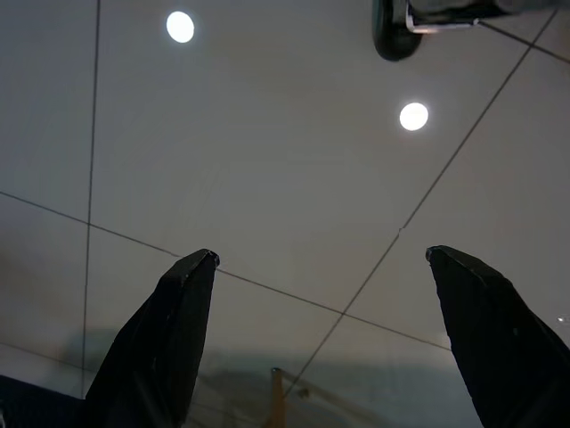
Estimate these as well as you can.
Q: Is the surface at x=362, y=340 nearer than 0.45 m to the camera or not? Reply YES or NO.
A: NO
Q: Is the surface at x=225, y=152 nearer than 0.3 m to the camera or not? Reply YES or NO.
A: NO
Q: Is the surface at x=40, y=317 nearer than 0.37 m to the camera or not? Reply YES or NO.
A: NO
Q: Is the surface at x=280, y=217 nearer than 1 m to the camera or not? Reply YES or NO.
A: YES
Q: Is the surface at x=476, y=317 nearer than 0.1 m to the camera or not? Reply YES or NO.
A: YES
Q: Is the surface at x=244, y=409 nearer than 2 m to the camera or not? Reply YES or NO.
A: YES
